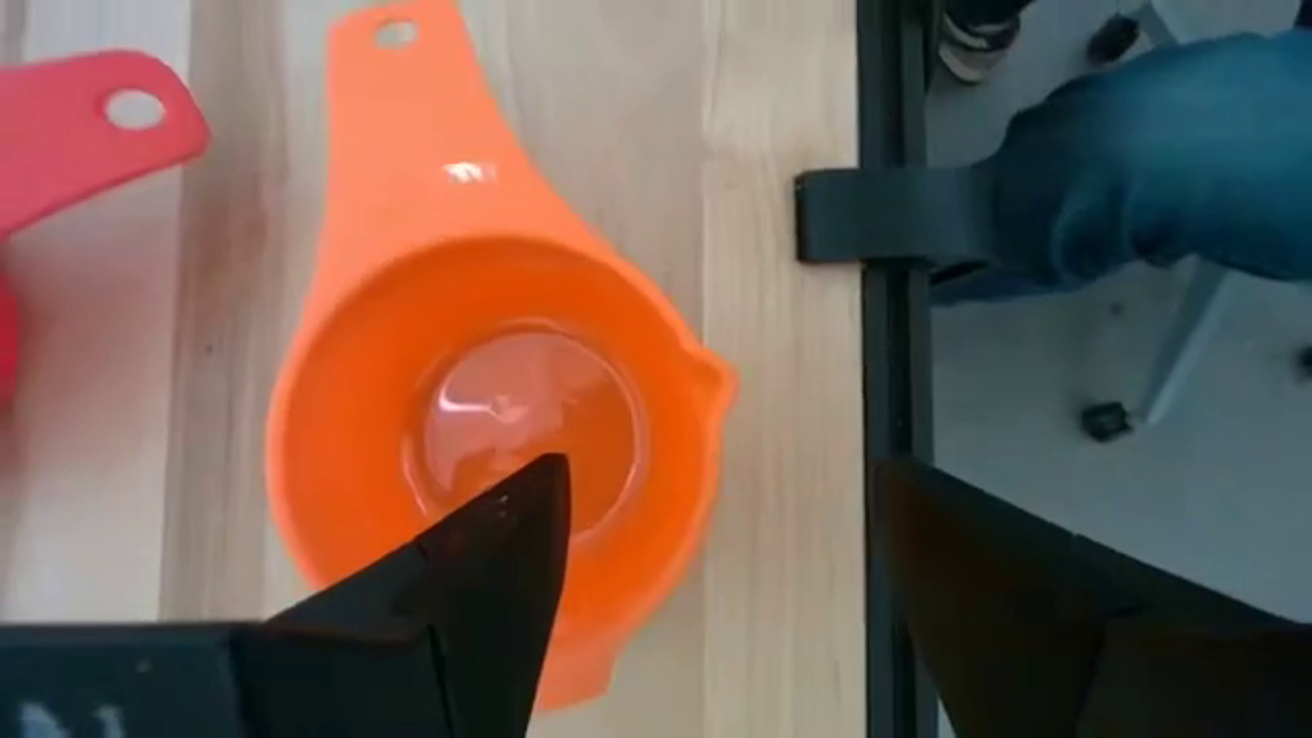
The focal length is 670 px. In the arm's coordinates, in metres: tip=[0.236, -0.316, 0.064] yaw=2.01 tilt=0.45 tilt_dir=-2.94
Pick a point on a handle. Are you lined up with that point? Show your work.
Handle: at (70, 154)
Where the gripper would land: (669, 468)
Gap right in the image: about -0.133 m
Gap up in the image: about 0.068 m
Image right, in the arm's axes = (cos(yaw), sin(yaw)) = (cos(2.01), sin(2.01)) = (-0.425, 0.905)
Image up, in the arm's axes = (-sin(yaw), cos(yaw)) = (-0.905, -0.425)
Move = gap right * image right + gap up * image up = -0.133 * (-0.425, 0.905) + 0.068 * (-0.905, -0.425) = (-0.005, -0.149) m
New position = tip + move = (0.236, -0.316) + (-0.005, -0.149) = (0.231, -0.465) m
Distance to move = sqrt((-0.005)^2 + (-0.149)^2) = 0.149 m
Lined up (within 0.02 m)? 0.149 >= 0.02, so no
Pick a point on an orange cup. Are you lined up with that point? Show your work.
Orange cup: at (495, 349)
Where the gripper would land: (669, 468)
Gap right in the image: about -0.046 m
Gap up in the image: about 0.031 m
Image right, in the arm's axes = (cos(yaw), sin(yaw)) = (cos(2.01), sin(2.01)) = (-0.425, 0.905)
Image up, in the arm's axes = (-sin(yaw), cos(yaw)) = (-0.905, -0.425)
Move = gap right * image right + gap up * image up = -0.046 * (-0.425, 0.905) + 0.031 * (-0.905, -0.425) = (-0.009, -0.055) m
New position = tip + move = (0.236, -0.316) + (-0.009, -0.055) = (0.227, -0.371) m
Distance to move = sqrt((-0.009)^2 + (-0.055)^2) = 0.056 m
Lined up (within 0.02 m)? 0.056 >= 0.02, so no
